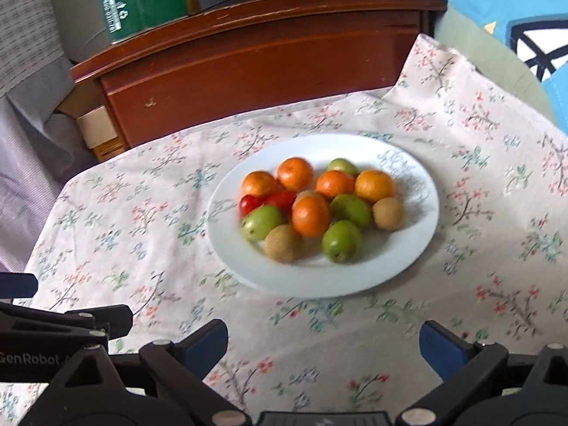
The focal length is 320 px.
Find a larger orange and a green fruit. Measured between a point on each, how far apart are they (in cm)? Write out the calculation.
Larger orange: pixel (311, 212), depth ≈ 23.3 cm
Green fruit: pixel (340, 245), depth ≈ 22.7 cm
Offset in the image plane ≈ 3.1 cm
Depth offset = 23.3 - 22.7 = 0.6 cm
Total distance = √(offset in the image plane² + depth offset²) = √(3.1² + 0.6²) = 3.2 cm
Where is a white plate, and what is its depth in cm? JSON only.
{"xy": [388, 252], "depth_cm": 23.9}
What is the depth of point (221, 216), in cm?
27.9
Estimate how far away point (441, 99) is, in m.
0.360
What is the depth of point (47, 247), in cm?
30.4
